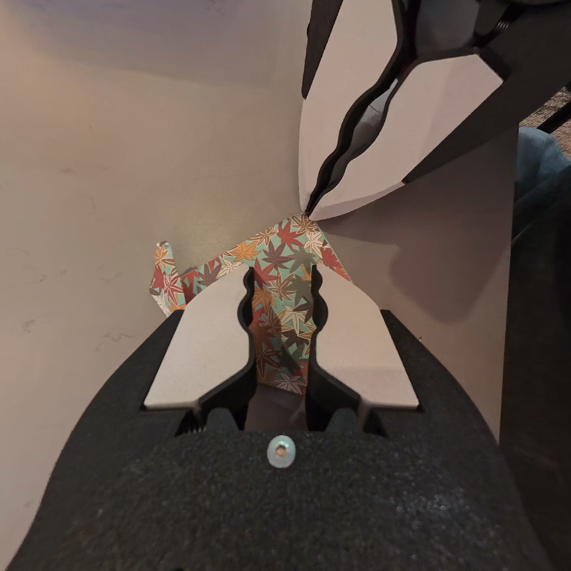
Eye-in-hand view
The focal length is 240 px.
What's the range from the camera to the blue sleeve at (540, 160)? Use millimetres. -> The camera is 261 mm from the blue sleeve at (540, 160).
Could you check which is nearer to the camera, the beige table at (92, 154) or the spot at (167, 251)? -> The spot at (167, 251), I think.
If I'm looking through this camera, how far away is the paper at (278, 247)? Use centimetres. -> Approximately 15.0 cm.
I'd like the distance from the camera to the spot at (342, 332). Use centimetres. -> Looks like 8.3 cm.
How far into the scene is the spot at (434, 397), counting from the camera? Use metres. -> 0.063 m.
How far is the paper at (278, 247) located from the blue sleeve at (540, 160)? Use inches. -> ~12.8 in
